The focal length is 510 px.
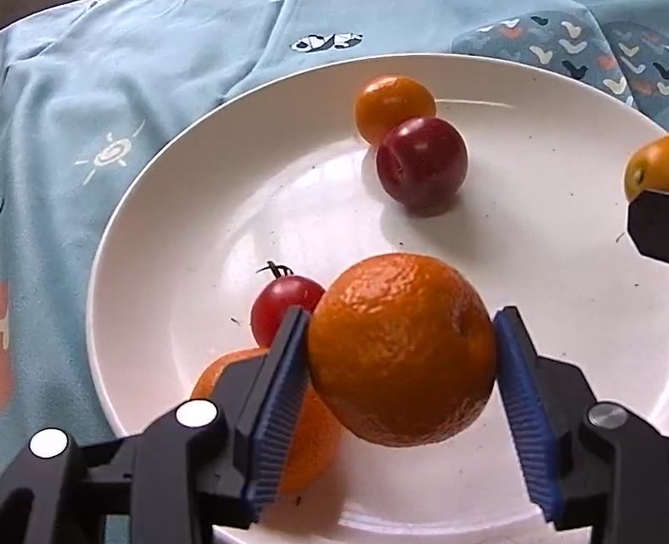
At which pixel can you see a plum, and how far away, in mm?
(421, 164), 202 mm

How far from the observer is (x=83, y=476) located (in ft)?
0.247

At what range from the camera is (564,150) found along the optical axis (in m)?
0.228

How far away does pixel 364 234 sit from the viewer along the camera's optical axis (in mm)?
219

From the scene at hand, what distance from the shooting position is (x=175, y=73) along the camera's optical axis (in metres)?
0.332

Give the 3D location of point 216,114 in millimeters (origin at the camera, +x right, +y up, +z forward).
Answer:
(-60, 77, 243)

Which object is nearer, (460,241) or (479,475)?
(479,475)

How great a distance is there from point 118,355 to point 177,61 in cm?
26.5

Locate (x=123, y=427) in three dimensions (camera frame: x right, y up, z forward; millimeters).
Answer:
(-64, -48, 140)

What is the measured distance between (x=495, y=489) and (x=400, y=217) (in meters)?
0.123

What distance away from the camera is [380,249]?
0.212m

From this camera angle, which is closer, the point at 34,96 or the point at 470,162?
the point at 470,162

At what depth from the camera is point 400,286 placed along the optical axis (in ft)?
0.344

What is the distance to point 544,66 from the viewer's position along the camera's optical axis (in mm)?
265

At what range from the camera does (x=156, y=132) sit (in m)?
0.272

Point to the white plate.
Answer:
(483, 506)

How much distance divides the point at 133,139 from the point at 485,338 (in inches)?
9.64

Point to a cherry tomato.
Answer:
[286, 305]

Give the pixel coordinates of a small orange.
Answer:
[394, 107]

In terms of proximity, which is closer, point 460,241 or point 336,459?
point 336,459

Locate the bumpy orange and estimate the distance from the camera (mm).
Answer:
(400, 347), 99 mm

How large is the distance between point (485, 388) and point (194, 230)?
0.508 feet
